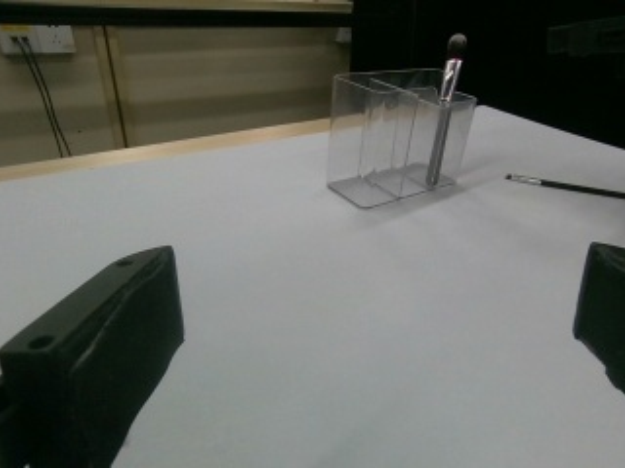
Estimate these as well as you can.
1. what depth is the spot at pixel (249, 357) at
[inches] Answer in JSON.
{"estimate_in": 8.7}
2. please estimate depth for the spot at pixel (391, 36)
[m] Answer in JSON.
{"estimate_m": 1.375}
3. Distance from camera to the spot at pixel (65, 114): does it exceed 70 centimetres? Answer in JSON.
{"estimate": true}
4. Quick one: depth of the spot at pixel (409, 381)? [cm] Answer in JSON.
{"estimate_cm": 21.4}
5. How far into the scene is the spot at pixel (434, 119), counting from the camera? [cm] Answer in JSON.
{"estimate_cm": 35.4}
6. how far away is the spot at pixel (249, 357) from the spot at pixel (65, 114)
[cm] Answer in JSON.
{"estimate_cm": 141.3}
